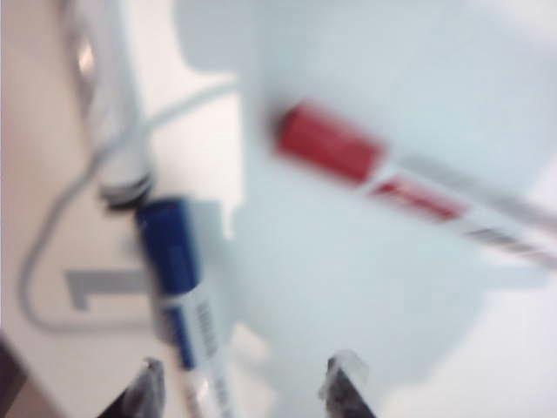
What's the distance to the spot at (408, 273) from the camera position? Depth: 15.7 cm.
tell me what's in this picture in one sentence a blurry close-up of a red-capped marker and a blue-capped marker on a pale surface, with another white object at the upper left and dark gripper tips at the bottom edge.
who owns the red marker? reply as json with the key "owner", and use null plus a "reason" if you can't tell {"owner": null, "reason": "the photo doesn't show who the marker belongs to"}
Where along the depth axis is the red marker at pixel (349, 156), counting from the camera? The red marker at pixel (349, 156) sits about 12.3 cm away.
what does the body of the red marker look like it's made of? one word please plastic
